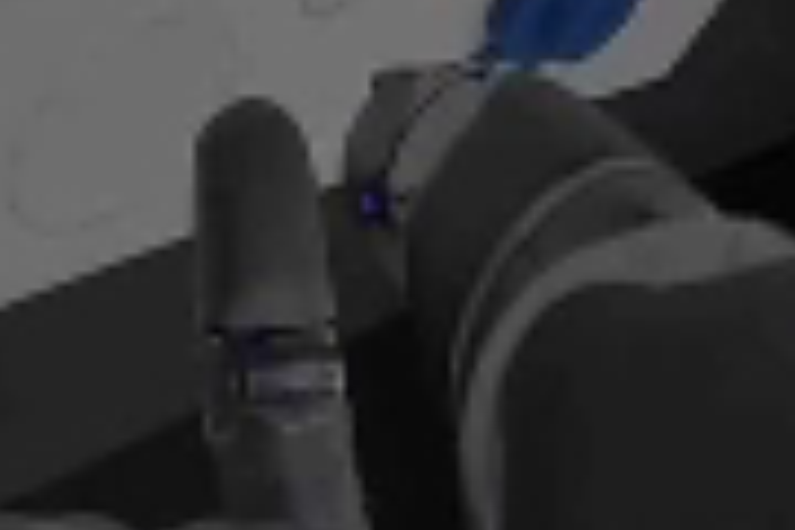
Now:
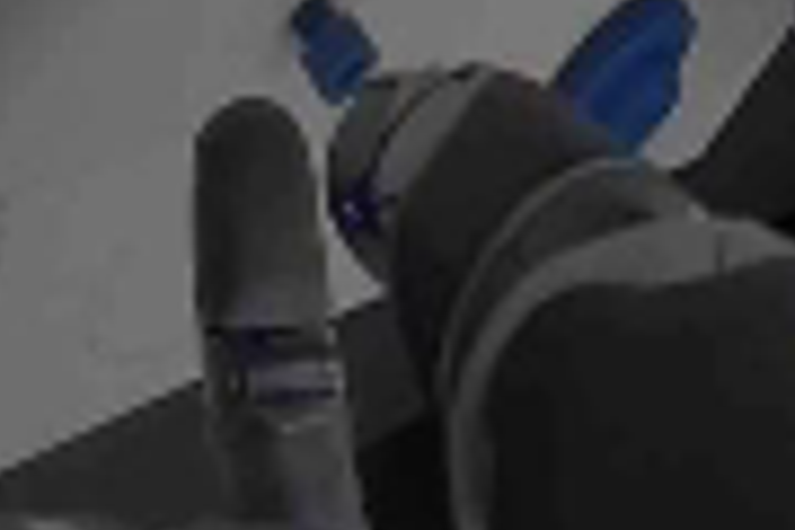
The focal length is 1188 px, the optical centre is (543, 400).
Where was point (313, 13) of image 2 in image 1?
out of view
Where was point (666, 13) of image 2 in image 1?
out of view
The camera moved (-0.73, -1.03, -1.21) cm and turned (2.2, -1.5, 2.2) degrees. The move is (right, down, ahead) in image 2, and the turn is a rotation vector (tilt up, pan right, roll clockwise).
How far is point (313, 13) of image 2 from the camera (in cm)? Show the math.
In image 1: out of view, so can't triangulate
Depth ≈ 20.8 cm
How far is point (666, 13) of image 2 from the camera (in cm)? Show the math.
In image 1: out of view, so can't triangulate
Depth ≈ 34.2 cm
